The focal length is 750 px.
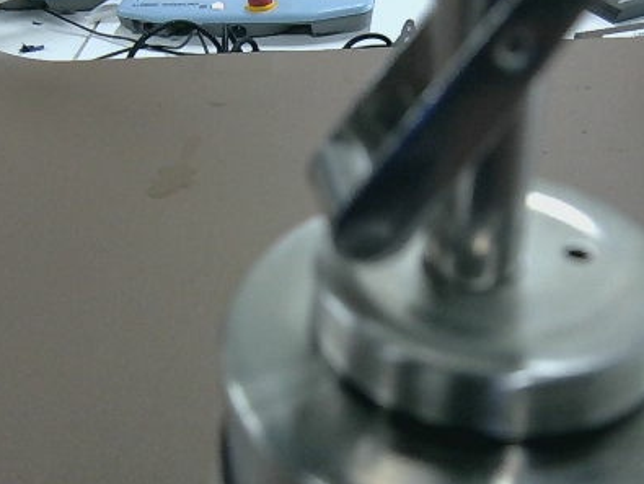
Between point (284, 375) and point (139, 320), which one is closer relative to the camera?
point (284, 375)

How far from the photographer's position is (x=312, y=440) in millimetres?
132

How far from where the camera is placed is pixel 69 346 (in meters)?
0.37

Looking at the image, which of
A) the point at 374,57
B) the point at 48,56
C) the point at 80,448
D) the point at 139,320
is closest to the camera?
the point at 80,448

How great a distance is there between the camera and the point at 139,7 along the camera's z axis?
88.1 centimetres

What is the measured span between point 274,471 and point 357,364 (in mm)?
23

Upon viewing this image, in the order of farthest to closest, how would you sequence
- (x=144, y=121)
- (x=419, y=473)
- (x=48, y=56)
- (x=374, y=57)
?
(x=48, y=56)
(x=374, y=57)
(x=144, y=121)
(x=419, y=473)

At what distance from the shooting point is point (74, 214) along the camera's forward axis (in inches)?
17.77

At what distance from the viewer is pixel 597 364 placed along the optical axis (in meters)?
0.12

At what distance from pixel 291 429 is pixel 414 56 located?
69 millimetres

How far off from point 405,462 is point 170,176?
0.37 meters

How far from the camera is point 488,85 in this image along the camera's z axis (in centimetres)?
11.3

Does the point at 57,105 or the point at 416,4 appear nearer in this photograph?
the point at 57,105

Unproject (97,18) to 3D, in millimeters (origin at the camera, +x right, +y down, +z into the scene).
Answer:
(-269, -268, 912)

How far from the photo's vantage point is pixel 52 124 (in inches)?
21.01

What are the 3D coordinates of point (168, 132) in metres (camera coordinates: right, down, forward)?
(-0.104, -0.074, 0.515)

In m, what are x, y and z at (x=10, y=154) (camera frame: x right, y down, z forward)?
(-0.205, -0.058, 0.507)

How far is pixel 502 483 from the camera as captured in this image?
12.4 cm

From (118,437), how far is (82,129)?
0.27 metres

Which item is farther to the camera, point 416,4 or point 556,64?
point 416,4

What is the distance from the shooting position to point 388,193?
0.406 ft

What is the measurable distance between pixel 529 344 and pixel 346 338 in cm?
3.2

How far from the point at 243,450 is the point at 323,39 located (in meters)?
0.74
